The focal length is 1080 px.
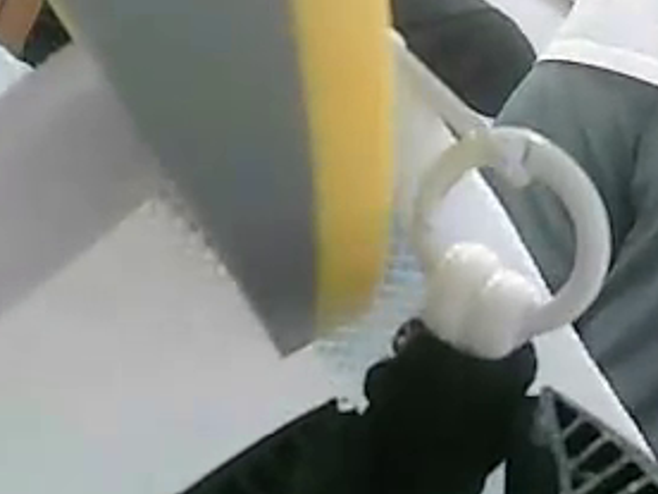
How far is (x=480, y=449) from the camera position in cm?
12.4

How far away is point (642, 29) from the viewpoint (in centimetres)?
75.2

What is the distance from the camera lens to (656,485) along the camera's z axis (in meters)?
0.107

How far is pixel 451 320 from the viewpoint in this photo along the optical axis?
127mm

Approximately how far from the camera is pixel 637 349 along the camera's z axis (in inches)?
28.96

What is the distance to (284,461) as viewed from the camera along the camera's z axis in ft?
0.372

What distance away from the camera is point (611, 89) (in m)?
0.759

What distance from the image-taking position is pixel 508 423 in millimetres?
124
